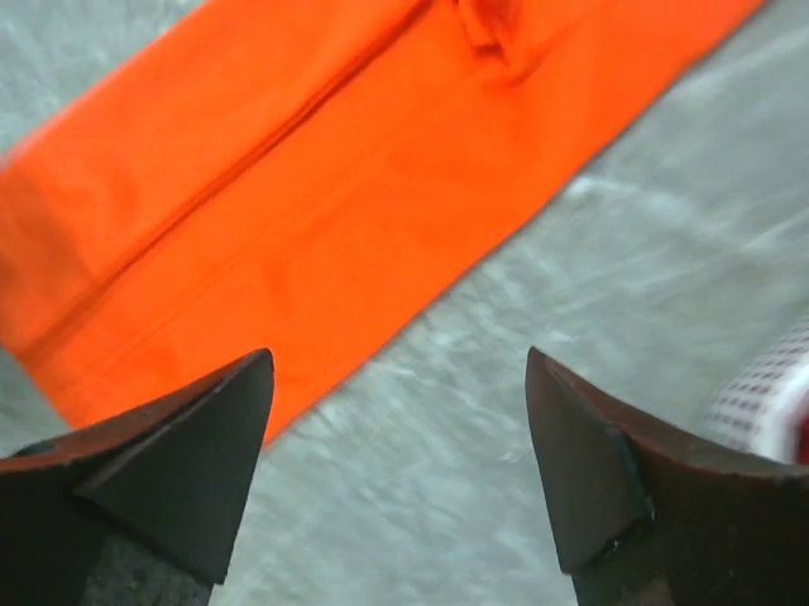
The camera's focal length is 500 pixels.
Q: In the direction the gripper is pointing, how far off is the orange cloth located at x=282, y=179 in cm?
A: around 18.2 cm
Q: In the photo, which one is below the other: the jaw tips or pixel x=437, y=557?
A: pixel x=437, y=557
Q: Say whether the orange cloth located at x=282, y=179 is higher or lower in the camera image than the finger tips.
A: higher
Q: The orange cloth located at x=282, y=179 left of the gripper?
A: yes
